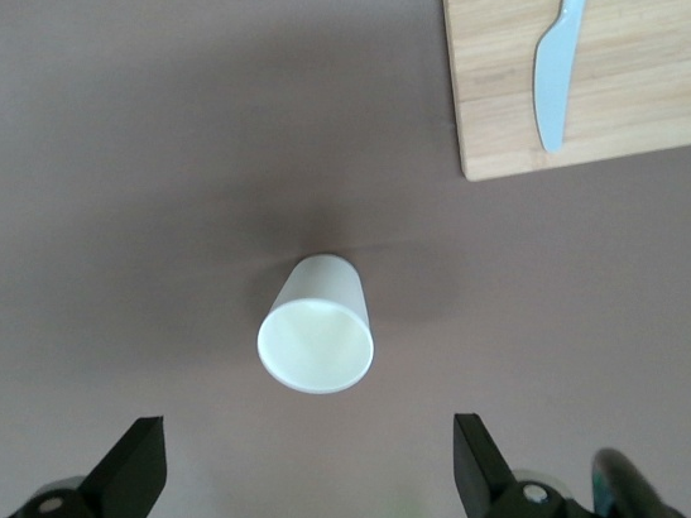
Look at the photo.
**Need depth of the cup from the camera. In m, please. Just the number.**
0.359

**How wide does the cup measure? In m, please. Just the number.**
0.073

